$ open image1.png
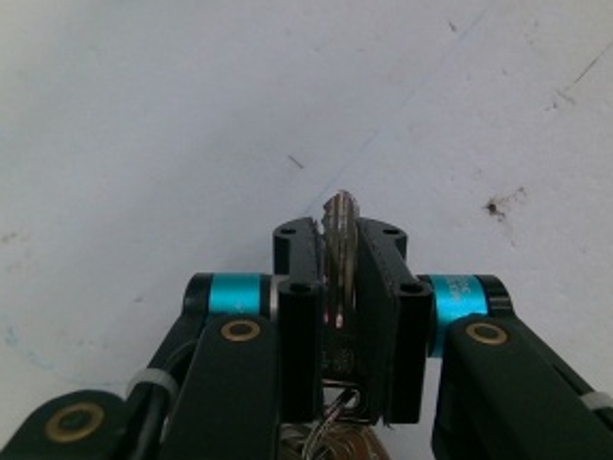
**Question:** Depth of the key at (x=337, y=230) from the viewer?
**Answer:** 10.4 cm

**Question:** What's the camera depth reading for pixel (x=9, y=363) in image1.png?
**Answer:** 12.4 cm

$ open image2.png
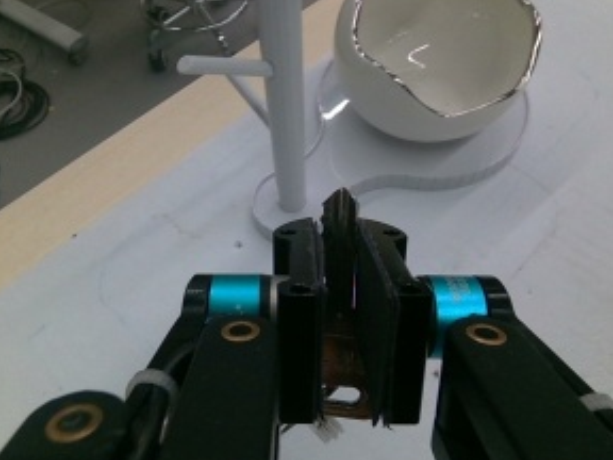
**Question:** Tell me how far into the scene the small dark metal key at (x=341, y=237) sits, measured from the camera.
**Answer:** 12.0 cm

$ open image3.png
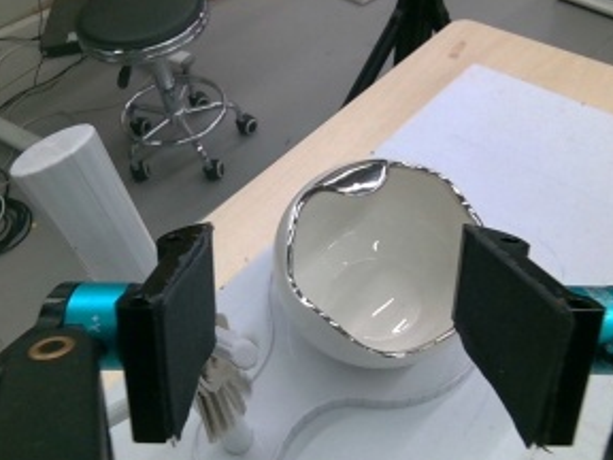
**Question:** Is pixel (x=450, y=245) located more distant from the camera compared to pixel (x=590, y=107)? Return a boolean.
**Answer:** False

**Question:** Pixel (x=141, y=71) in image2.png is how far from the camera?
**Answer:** 136.2 cm

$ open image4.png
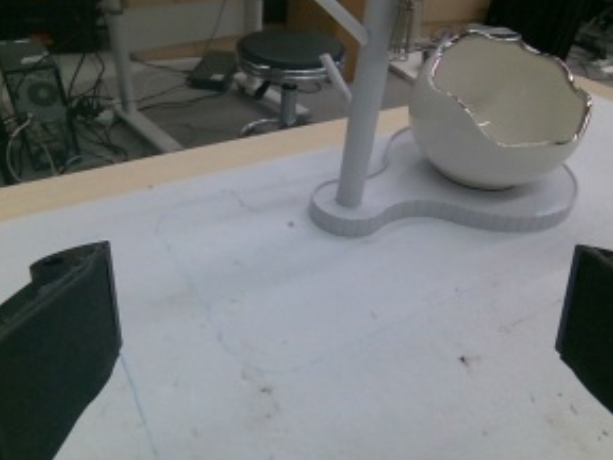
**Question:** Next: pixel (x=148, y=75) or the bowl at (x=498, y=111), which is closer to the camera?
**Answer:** The bowl at (x=498, y=111)

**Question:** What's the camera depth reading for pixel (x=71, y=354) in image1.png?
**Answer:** 12.4 cm

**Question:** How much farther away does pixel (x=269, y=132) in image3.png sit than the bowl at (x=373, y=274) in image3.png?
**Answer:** 113.2 cm

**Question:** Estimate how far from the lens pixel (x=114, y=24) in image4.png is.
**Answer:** 155.0 cm

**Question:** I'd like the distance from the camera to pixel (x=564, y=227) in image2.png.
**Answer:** 33.0 cm

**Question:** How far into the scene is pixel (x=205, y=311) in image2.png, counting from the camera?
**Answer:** 8.2 cm

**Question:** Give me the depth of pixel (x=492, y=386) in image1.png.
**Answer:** 6.1 cm

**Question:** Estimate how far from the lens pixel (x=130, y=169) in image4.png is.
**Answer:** 42.8 cm

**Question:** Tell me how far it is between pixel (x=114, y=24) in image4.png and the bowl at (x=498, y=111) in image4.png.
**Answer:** 151.9 cm

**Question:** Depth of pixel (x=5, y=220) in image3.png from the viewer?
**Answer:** 129.4 cm

